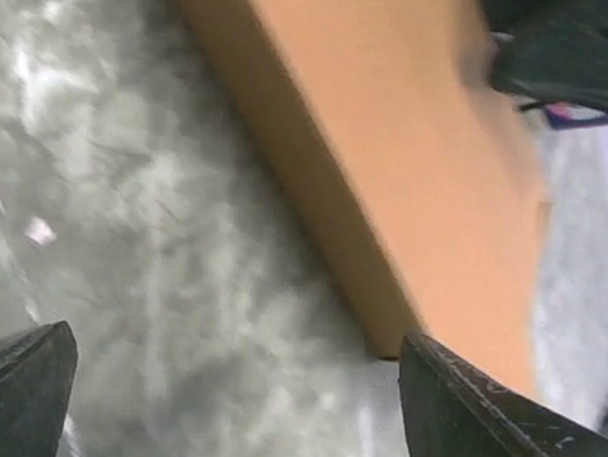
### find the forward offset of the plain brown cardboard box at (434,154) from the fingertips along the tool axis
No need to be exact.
Approx. 8 centimetres.

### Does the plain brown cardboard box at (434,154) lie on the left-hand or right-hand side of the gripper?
Easy: right.

